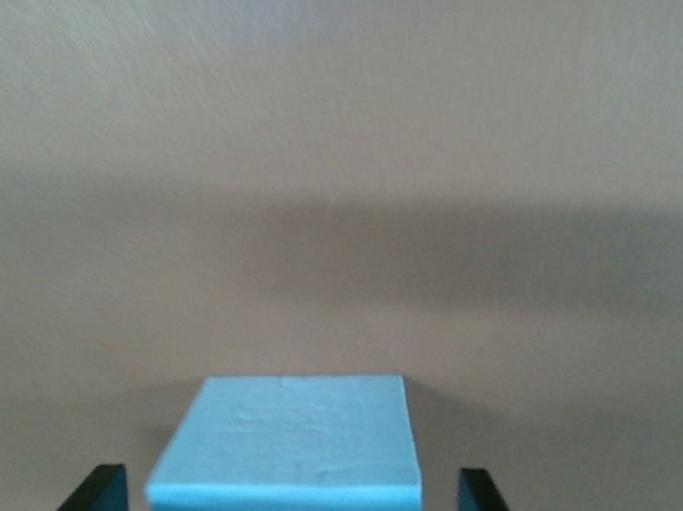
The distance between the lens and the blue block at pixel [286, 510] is 0.12 m.
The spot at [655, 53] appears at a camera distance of 0.16 m.
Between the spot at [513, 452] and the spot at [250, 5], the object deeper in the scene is the spot at [513, 452].
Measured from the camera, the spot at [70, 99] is 0.16 m away.
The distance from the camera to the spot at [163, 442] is 0.19 m.
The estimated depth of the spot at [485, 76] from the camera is 0.16 m.
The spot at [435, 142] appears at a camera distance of 0.17 m.
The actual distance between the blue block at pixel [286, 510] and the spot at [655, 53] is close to 0.15 m.
